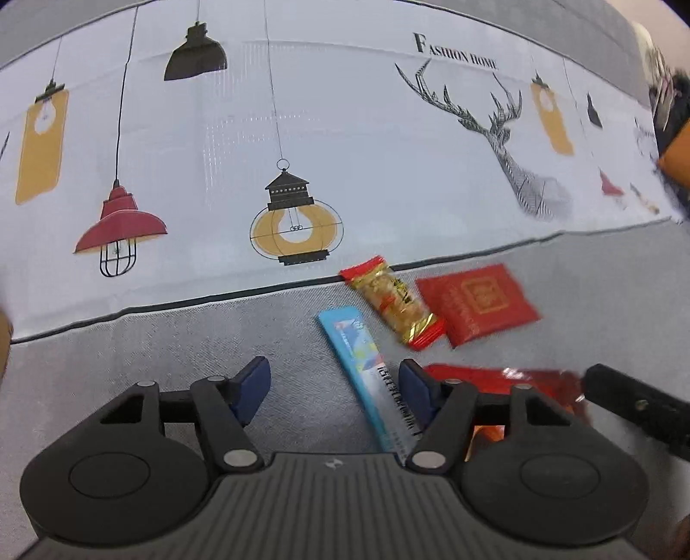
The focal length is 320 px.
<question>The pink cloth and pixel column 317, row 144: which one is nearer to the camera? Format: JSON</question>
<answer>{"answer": null}</answer>
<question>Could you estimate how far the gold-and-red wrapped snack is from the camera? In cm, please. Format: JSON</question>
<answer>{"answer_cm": 19.0}</answer>
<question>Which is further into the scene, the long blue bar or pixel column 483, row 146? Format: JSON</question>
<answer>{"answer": "pixel column 483, row 146"}</answer>
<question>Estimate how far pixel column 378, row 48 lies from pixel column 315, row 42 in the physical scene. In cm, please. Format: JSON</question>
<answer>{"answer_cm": 6.8}</answer>
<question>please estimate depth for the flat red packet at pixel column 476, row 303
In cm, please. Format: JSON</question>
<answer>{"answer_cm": 20.0}</answer>
